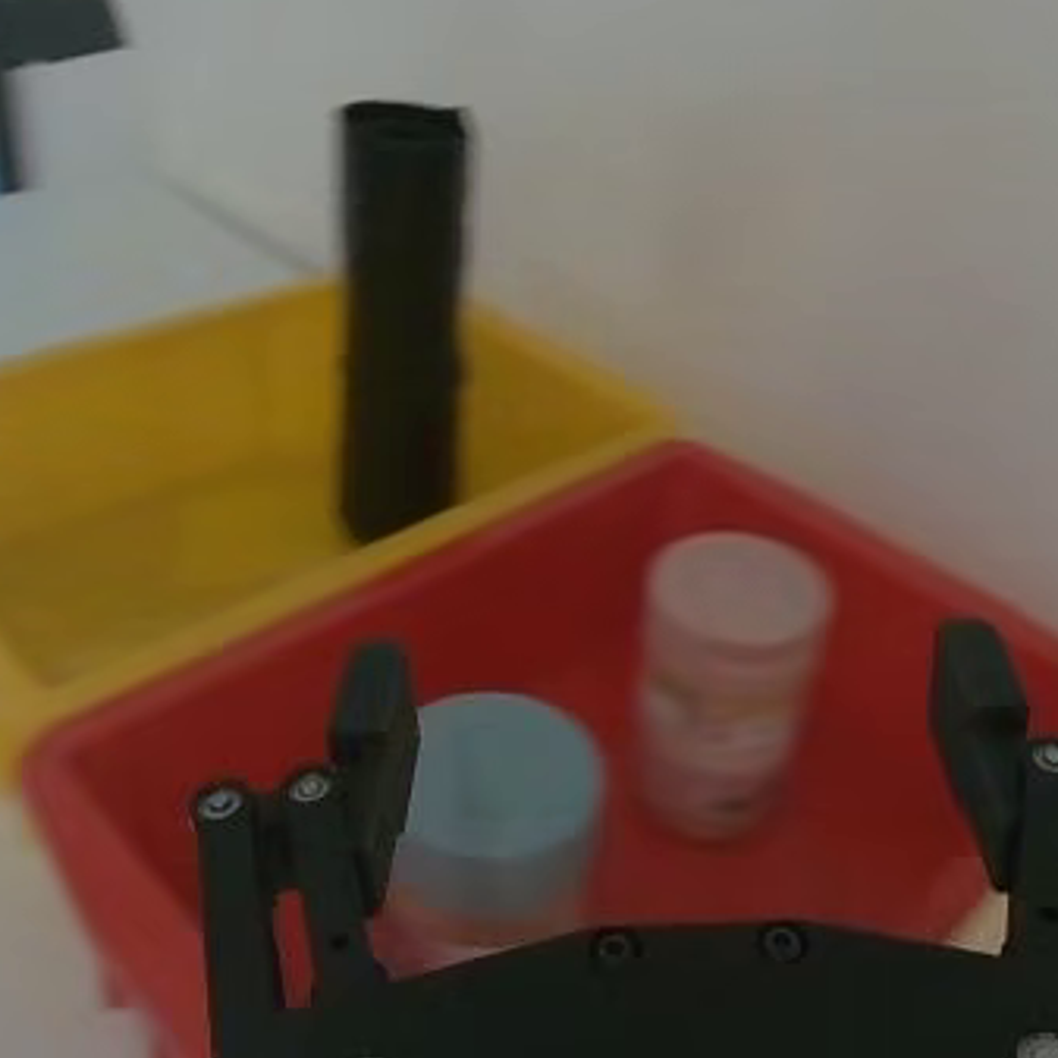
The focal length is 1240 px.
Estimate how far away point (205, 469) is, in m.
0.489
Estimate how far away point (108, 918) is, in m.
0.247
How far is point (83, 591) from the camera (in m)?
0.425
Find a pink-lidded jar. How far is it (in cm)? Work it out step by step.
Location: (739, 607)
Edges: (699, 837), (749, 534)
Apparent size = √((749 - 699)² + (837 - 534)²) = 307 px
Physical size ≈ 8.8 cm
Distance from the camera = focal length · physical size / apparent size = 1240 · 8.8 / 307 = 35.5 cm
